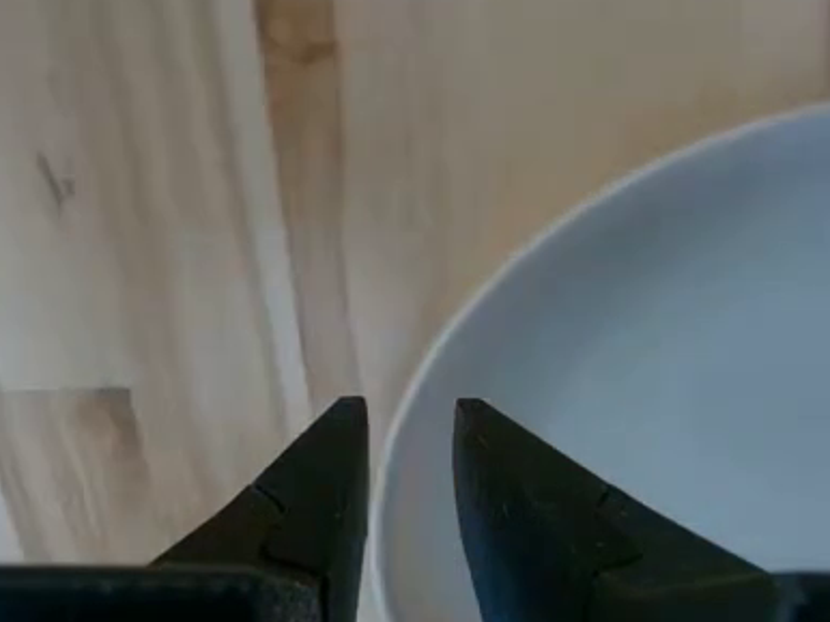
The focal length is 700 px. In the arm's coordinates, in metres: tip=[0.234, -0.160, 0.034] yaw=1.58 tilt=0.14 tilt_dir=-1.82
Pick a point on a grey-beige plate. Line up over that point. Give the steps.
Grey-beige plate: at (738, 390)
Going straight down, the gripper lands at: (429, 351)
Error right in the picture ≈ 0.067 m
Error up in the picture ≈ -0.013 m
Picture right, in the arm's axes = (cos(yaw), sin(yaw)) = (cos(1.58), sin(1.58)) = (-0.009, 1.000)
Picture up, in the arm's axes = (-sin(yaw), cos(yaw)) = (-1.000, -0.009)
Move = error right * picture right + error up * picture up = 0.067 * (-0.009, 1.000) + (-0.013) * (-1.000, -0.009) = (0.012, 0.067) m
Goal = tip + move = (0.234, -0.160) + (0.012, 0.067) = (0.246, -0.093) m
Length of the move = sqrt(0.012^2 + 0.067^2) = 0.068 m
Already lined up (within 0.02 m)? 0.068 >= 0.02, so no
